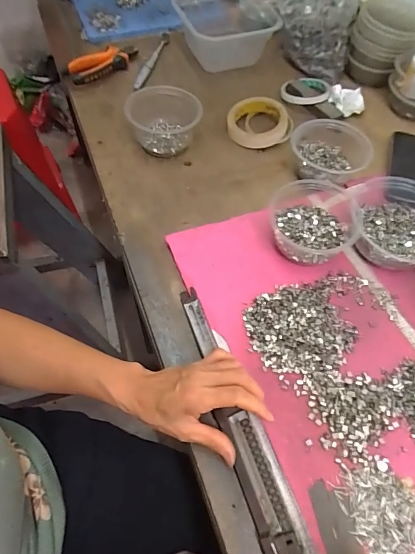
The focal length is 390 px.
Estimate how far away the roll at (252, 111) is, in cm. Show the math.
Edges: (226, 123), (292, 123)
Physical size across the line of sight ≈ 11.1 cm
Apparent size = 292 − 226 = 66 px
Depth = focal length × physical size / apparent size = 390 × 11.1 / 66 = 65.6 cm
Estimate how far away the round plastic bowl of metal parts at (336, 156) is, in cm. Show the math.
Edges: (292, 151), (373, 151)
Physical size across the line of sight ≈ 12.5 cm
Apparent size = 373 − 292 = 81 px
Depth = focal length × physical size / apparent size = 390 × 12.5 / 81 = 60.2 cm
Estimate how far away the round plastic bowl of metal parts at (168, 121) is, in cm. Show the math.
Edges: (124, 113), (202, 113)
Physical size across the line of sight ≈ 12.6 cm
Apparent size = 202 − 124 = 78 px
Depth = focal length × physical size / apparent size = 390 × 12.6 / 78 = 63.0 cm
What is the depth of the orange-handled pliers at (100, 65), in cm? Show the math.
Edges: (63, 76), (137, 49)
Physical size across the line of sight ≈ 14.4 cm
Apparent size = √((137 − 63)² + (76 − 49)²) = 79 px
Depth = focal length × physical size / apparent size = 390 × 14.4 / 79 = 71.1 cm
